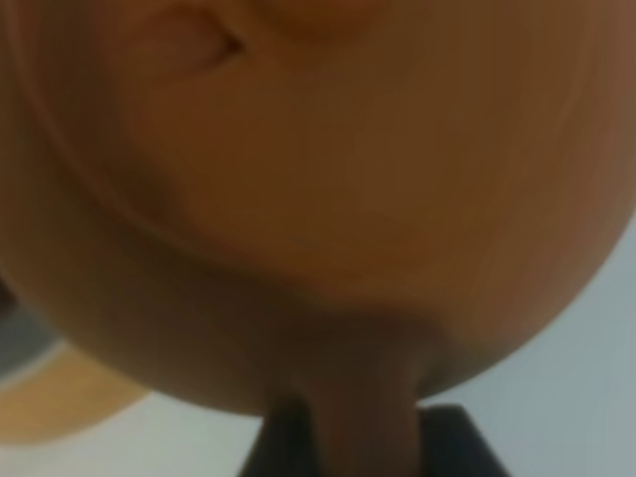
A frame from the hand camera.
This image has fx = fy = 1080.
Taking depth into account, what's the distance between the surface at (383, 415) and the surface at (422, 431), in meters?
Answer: I get 0.006m.
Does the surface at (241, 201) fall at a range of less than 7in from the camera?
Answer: yes
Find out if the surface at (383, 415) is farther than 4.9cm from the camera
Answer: yes
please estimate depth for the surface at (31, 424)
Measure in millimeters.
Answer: The camera is 304mm from the surface at (31, 424).
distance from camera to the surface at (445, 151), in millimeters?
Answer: Approximately 114mm.
